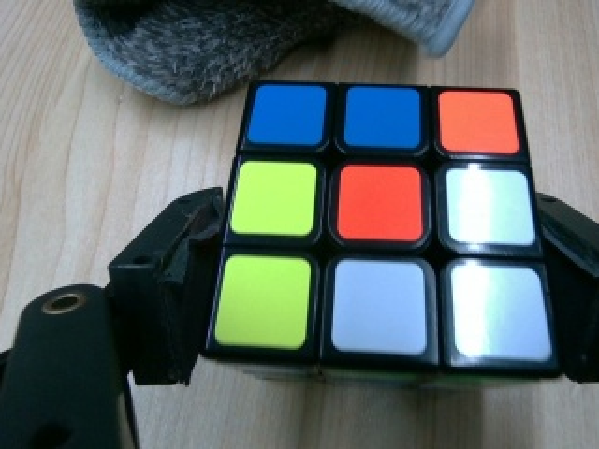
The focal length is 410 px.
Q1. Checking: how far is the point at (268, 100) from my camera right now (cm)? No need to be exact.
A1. 9 cm

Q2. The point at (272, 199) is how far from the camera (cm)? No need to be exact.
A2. 8 cm

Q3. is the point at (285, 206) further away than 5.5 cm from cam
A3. yes

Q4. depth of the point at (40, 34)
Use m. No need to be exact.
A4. 0.19 m

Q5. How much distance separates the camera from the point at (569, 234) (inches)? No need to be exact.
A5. 3 in

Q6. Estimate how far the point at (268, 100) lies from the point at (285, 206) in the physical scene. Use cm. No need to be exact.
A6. 3 cm

